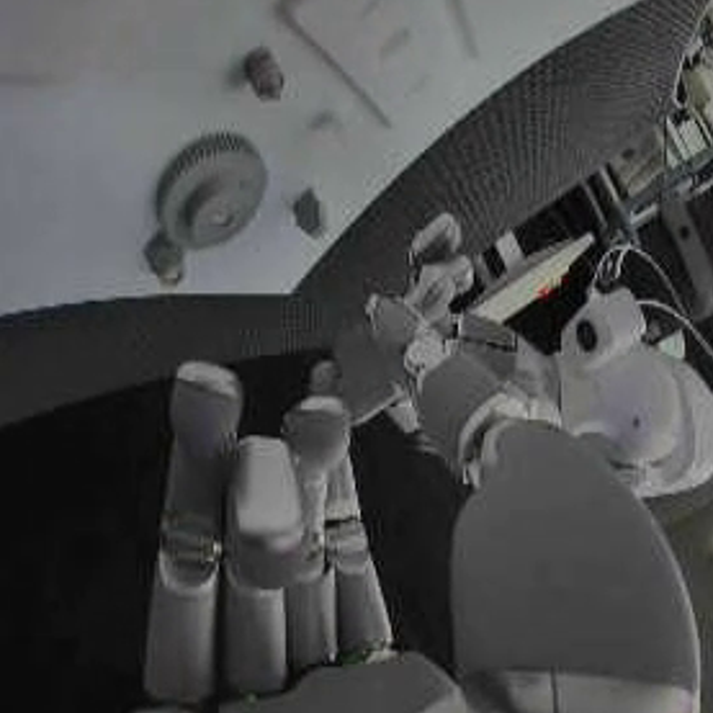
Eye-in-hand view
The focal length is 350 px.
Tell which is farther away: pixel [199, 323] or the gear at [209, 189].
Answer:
pixel [199, 323]
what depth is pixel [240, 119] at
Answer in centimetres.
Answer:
16.2
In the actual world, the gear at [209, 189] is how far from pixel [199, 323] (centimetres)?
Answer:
16.0
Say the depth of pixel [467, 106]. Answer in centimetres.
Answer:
24.4
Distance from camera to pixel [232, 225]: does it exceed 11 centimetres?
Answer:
yes
